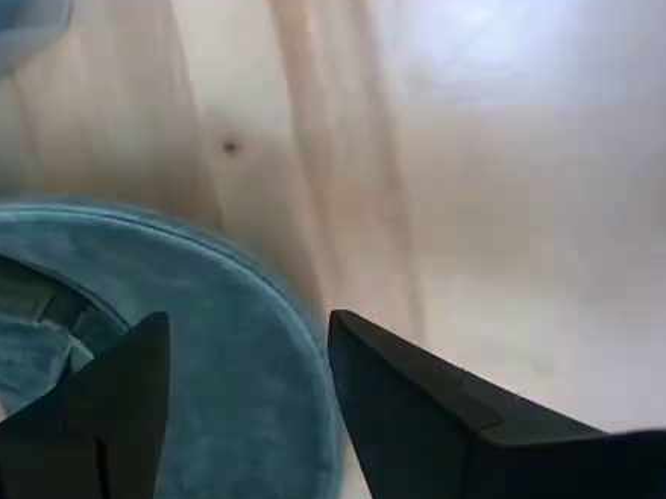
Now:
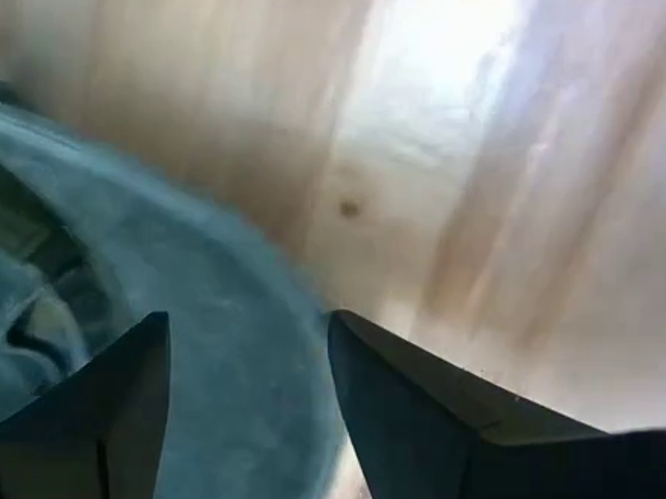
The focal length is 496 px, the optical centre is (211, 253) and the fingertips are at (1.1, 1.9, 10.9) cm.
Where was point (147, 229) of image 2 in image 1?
[92, 248]
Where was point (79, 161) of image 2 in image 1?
[16, 216]
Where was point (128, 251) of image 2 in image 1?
[98, 274]
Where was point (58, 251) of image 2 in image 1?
[65, 301]
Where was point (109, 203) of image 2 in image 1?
[61, 241]
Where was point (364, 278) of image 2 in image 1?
[267, 196]
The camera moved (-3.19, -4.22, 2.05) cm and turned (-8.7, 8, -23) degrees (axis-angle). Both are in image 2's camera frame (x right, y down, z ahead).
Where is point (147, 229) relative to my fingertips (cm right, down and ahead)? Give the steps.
Same point in image 1: (92, 248)
Lens distortion: small
Corrected for the turn = (92, 248) rotated by (8.7, -8, 23) degrees = (42, 108)
Parallax in y = 108 − 229 = -121 px
Pixels from centre = 108 − 253 = -145 px
Depth = (focal length × move down − pixels from centre × move ahead) ÷ parallax = (496 × (-4.22) − (-145) × 2.05) ÷ (-121) = (-2093.12 − (-297.25)) ÷ (-121) = -1795.87 ÷ (-121) = 14.8 cm
Right of the camera = (x − centre x) × depth ÷ focal length = (147 − 211) × 14.8 ÷ 496 = -1.9 cm
Down from the camera = (y − centre y) × depth ÷ focal length = (229 − 253) × 14.8 ÷ 496 = -0.7 cm
From the fingertips = (right, down, depth) − fingertips = (-1.9, -0.7, 14.8) − (1.1, 1.9, 10.9) = (-3.0, -2.6, 3.9) cm
Is that point where the fingertips would close? no
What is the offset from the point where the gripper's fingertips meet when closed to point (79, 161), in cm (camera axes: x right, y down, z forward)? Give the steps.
Same point in image 1: (16, 216)
Lens distortion: small
Corrected for the turn = (16, 216) rotated by (8.7, -8, 23) degrees = (-26, 39)
Parallax in y = 39 − 161 = -122 px
Pixels from centre = 39 − 253 = -214 px
Depth = (focal length × move down − pixels from centre × move ahead) ÷ parallax = (496 × (-4.22) − (-214) × 2.05) ÷ (-122) = (-2093.12 − (-438.7)) ÷ (-122) = -1654.42 ÷ (-122) = 13.6 cm
Right of the camera = (x − centre x) × depth ÷ focal length = (79 − 211) × 13.6 ÷ 496 = -3.6 cm
Down from the camera = (y − centre y) × depth ÷ focal length = (161 − 253) × 13.6 ÷ 496 = -2.5 cm
From the fingertips = (right, down, depth) − fingertips = (-3.6, -2.5, 13.6) − (1.1, 1.9, 10.9) = (-4.7, -4.4, 2.7) cm
Is that point where the fingertips would close? no
